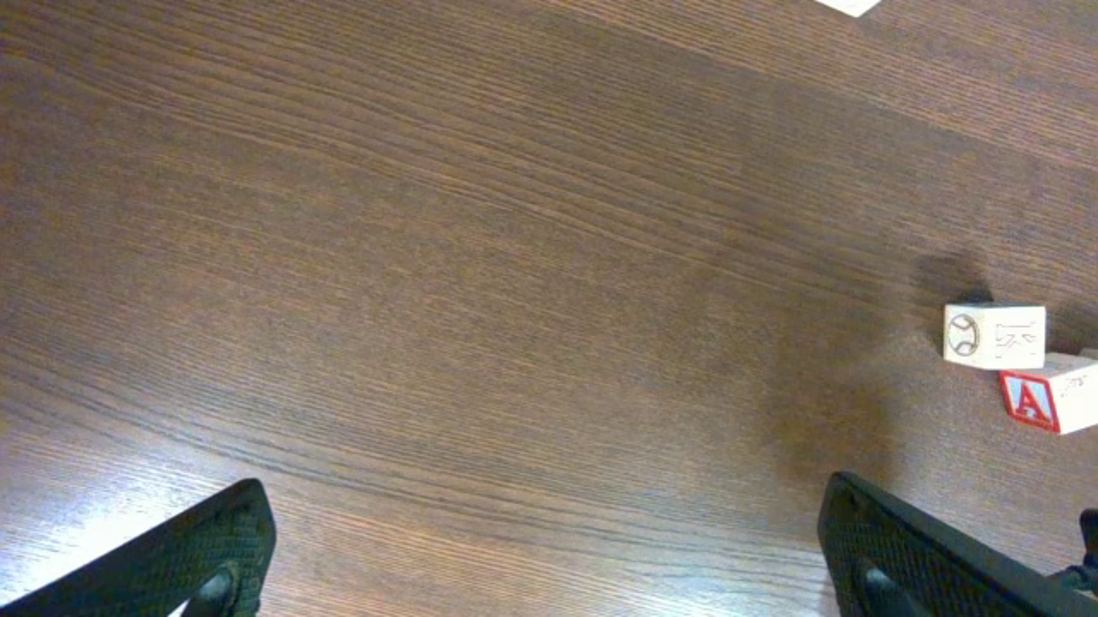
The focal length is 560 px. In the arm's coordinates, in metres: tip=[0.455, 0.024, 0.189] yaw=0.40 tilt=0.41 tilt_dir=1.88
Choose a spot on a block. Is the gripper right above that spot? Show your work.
Block: at (992, 328)
Going straight down, the gripper lands at: (533, 358)
Error right in the picture ≈ 0.224 m
Error up in the picture ≈ 0.018 m
Picture right, in the arm's axes = (cos(yaw), sin(yaw)) = (cos(0.40), sin(0.40)) = (0.921, 0.389)
Picture up, in the arm's axes = (-sin(yaw), cos(yaw)) = (-0.389, 0.921)
Move = error right * picture right + error up * picture up = 0.224 * (0.921, 0.389) + 0.018 * (-0.389, 0.921) = (0.199, 0.104) m
Goal = tip + move = (0.455, 0.024) + (0.199, 0.104) = (0.654, 0.128) m
Length of the move = sqrt(0.199^2 + 0.104^2) = 0.225 m
Lined up (within 0.02 m)? 0.225 >= 0.02, so no
